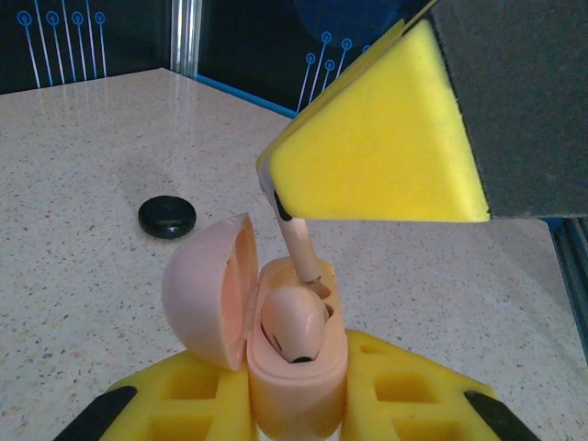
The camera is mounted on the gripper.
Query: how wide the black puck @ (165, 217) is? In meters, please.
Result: 0.048 m.
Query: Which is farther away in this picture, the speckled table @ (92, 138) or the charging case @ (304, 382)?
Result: The speckled table.
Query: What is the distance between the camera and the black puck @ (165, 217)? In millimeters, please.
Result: 306 mm.
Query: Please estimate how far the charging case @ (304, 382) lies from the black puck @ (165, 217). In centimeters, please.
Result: 26.9 cm.
